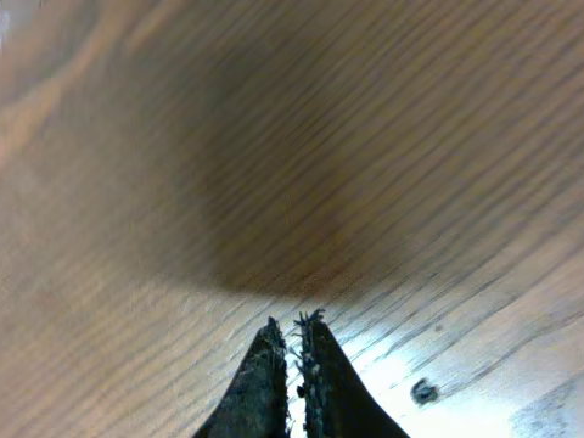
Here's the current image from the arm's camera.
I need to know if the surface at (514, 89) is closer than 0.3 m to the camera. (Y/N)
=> Y
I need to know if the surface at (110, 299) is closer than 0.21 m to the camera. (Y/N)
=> Y
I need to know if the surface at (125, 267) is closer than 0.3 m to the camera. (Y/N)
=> Y
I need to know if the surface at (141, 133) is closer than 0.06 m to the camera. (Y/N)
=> N
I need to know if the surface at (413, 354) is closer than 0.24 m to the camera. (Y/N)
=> Y
